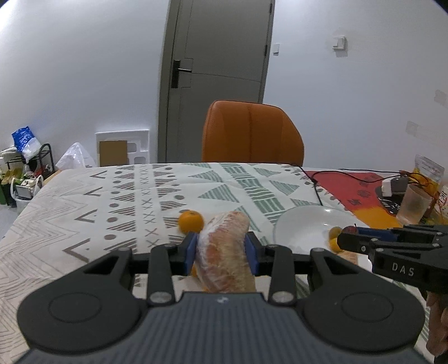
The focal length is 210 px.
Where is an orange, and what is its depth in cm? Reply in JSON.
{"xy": [190, 220], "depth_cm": 29.5}
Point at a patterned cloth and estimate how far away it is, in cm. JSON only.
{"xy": [91, 212], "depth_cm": 30.8}
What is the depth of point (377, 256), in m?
0.118
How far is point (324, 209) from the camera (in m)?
0.343
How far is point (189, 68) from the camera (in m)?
1.433
